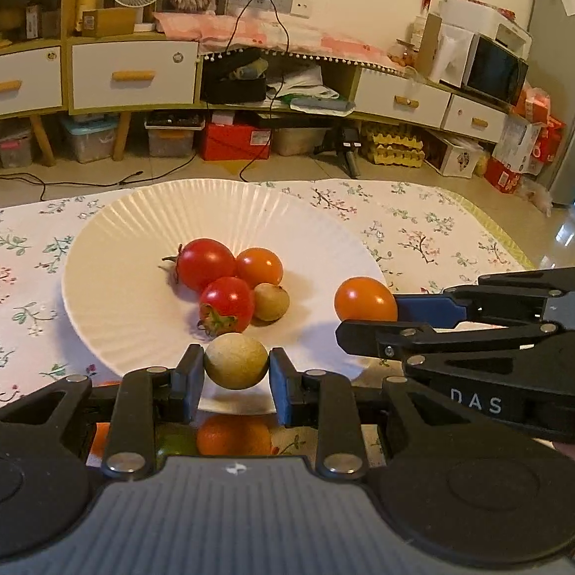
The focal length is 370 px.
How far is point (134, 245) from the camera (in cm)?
25.6
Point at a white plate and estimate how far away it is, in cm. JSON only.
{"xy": [135, 319], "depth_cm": 21.4}
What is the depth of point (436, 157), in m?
1.42
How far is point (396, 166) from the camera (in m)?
1.36
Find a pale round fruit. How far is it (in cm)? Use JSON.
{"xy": [236, 359], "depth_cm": 14.3}
